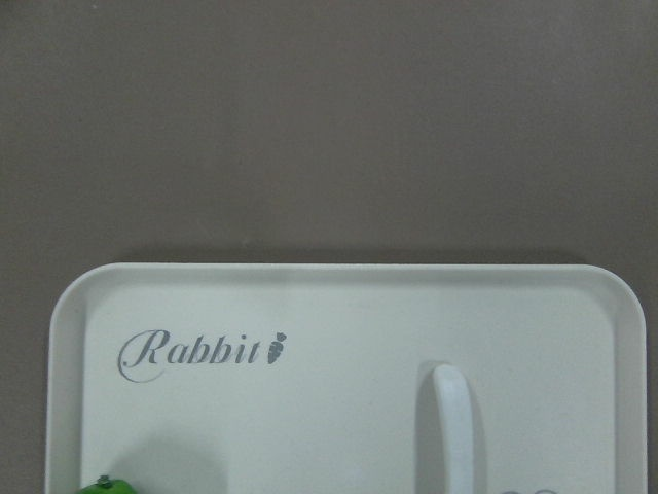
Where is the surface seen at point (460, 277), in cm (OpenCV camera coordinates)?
(7.1, 1.5, 26.2)

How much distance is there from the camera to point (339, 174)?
0.263m

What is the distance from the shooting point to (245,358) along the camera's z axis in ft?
0.838

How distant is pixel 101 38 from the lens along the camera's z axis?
26.1 cm

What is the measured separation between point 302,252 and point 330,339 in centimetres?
4.9

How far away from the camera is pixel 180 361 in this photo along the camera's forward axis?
9.99 inches

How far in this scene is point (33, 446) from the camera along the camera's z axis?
25.0cm

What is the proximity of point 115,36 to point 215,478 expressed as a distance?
0.244m

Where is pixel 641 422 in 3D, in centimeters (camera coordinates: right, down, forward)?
(16.7, 9.3, 25.6)

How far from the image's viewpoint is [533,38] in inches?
10.65

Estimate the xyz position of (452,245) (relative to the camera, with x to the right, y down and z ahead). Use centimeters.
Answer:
(6.8, -0.2, 26.4)

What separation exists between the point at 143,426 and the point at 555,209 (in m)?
0.253

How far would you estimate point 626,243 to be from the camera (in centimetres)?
26.8

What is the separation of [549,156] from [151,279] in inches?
8.98

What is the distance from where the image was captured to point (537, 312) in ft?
0.865

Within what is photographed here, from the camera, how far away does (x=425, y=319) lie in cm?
26.1

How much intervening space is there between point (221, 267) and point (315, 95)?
107 mm

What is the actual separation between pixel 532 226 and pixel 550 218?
0.012m
